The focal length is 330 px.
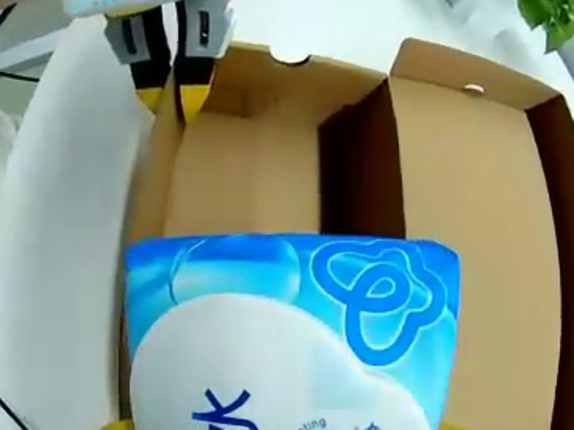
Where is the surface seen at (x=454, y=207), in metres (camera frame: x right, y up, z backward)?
(0.108, 0.009, -0.194)

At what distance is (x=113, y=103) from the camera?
0.27 meters

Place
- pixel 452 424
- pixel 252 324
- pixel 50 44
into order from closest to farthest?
pixel 252 324 < pixel 452 424 < pixel 50 44

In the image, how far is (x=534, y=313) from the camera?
17.2cm

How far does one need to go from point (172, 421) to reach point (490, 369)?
0.19 m

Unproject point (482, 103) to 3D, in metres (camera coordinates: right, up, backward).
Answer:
(0.157, 0.097, -0.224)

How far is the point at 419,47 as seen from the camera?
7.90 inches

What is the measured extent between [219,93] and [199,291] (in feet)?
0.71

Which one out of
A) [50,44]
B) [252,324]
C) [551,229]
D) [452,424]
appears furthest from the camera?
[50,44]

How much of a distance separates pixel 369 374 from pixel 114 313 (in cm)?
21.3

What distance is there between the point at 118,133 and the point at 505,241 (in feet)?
1.04

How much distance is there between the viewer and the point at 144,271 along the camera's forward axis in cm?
8.0

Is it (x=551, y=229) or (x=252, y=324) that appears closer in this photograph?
(x=252, y=324)

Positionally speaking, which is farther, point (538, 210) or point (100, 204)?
point (100, 204)

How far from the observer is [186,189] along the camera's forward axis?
0.25m

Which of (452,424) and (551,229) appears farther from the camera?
(551,229)

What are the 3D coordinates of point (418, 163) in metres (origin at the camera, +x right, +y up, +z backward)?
(0.085, 0.036, -0.203)

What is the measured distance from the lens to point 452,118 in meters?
0.22

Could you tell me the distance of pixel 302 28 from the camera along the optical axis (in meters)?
0.36

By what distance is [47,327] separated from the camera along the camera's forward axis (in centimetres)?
19.3

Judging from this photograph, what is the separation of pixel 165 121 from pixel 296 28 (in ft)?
0.80

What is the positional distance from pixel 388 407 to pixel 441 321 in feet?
0.08

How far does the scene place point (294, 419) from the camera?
2.27 inches
